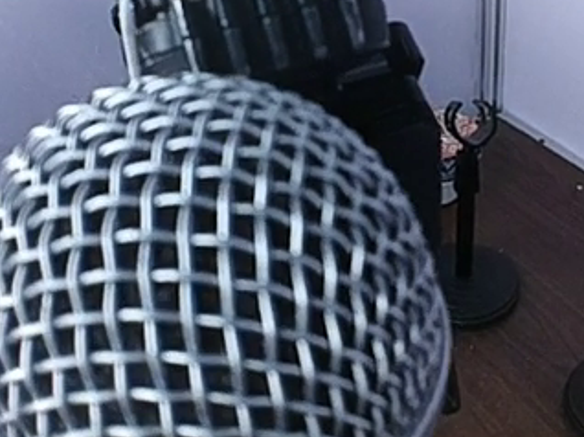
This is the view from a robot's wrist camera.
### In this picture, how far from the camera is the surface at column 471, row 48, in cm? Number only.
86

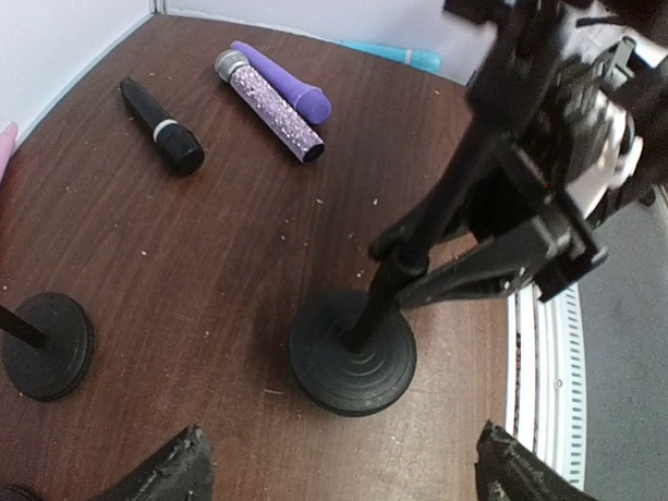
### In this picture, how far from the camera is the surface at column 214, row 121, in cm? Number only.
46

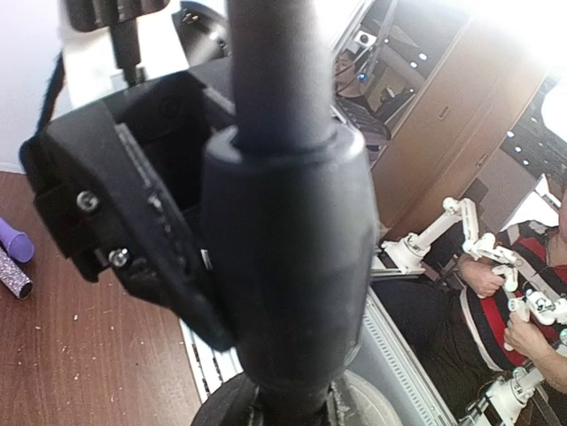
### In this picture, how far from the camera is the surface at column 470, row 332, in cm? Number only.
79

